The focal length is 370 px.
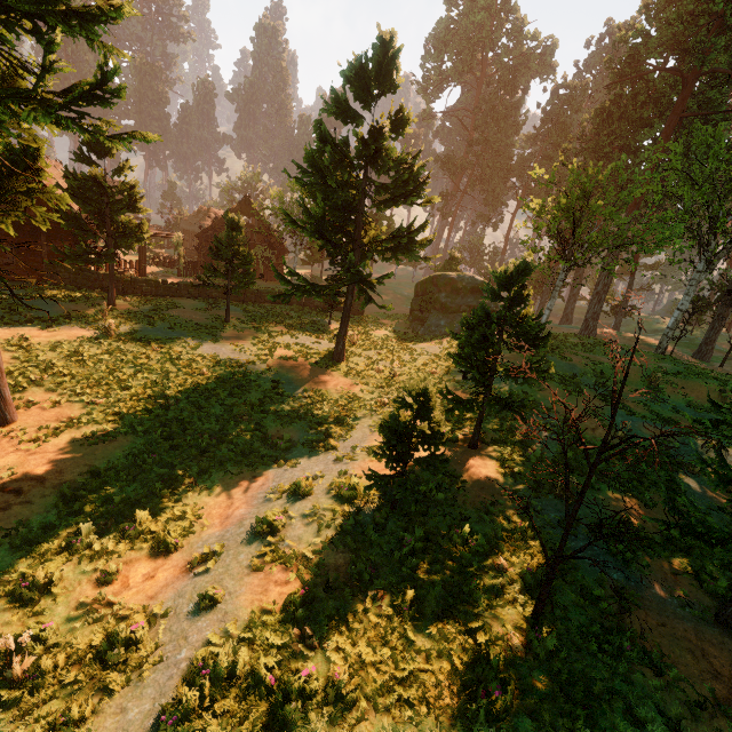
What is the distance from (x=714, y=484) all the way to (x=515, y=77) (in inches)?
2317

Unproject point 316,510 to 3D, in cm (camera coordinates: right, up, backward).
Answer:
(-123, -357, -903)

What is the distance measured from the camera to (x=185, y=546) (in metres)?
8.46

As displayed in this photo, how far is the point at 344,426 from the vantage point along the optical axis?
1425 cm

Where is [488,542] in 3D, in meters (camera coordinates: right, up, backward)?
(2.78, -3.99, -8.27)

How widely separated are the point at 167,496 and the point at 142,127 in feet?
306

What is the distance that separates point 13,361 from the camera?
44.8 ft

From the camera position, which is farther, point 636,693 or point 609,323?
point 609,323

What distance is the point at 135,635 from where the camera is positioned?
6.29 meters

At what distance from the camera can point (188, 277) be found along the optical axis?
32.7m

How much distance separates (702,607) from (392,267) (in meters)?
68.8

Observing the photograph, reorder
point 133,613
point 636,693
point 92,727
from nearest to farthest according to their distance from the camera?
point 92,727 < point 636,693 < point 133,613

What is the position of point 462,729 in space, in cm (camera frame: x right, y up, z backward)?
(136, -510, -514)

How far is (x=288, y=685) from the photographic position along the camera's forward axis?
5.15m

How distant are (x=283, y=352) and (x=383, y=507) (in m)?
12.4

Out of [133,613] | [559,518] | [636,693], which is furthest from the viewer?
[559,518]

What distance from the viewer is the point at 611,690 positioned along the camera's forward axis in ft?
18.7

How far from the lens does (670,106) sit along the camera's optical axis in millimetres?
31141

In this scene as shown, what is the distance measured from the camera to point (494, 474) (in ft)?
36.0

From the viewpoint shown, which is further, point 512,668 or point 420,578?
point 420,578

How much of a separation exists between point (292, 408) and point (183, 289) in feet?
50.7

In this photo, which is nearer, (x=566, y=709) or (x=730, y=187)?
(x=566, y=709)

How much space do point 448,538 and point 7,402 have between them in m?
13.3
